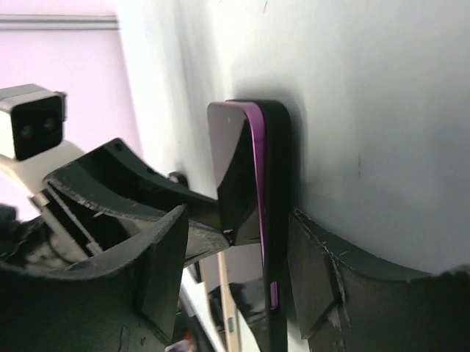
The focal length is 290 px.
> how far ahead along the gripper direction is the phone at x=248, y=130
~0.6 inches
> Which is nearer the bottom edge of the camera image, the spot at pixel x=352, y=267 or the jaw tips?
The spot at pixel x=352, y=267
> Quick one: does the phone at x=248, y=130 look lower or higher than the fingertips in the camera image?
Higher
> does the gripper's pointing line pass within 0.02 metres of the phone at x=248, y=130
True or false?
False
